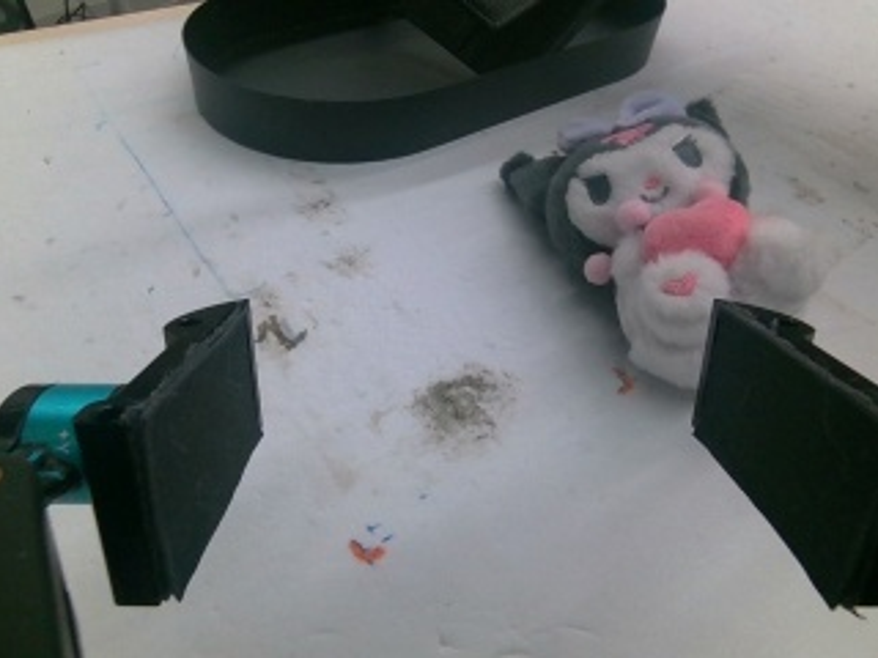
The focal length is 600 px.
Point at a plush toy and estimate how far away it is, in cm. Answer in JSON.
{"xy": [668, 234], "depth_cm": 16.7}
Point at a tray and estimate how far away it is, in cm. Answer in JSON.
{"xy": [297, 105], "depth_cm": 25.0}
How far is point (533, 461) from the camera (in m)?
0.172
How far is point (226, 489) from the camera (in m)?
0.090
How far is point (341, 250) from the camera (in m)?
0.230
